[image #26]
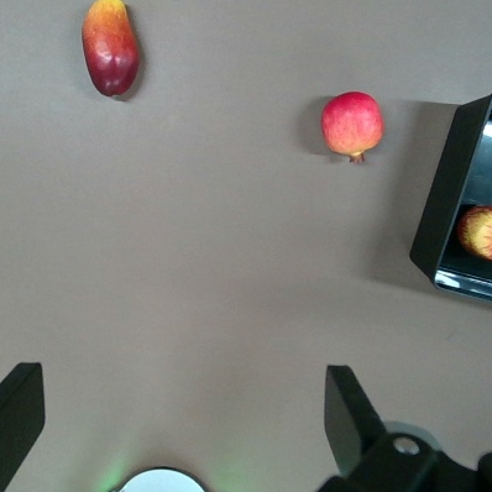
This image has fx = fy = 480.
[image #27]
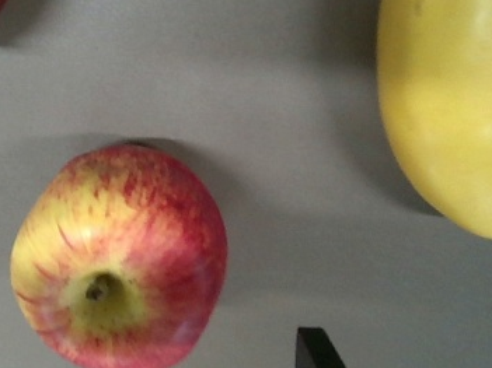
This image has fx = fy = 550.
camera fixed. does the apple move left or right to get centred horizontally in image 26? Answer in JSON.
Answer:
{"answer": "left"}
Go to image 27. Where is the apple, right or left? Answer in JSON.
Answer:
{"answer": "left"}
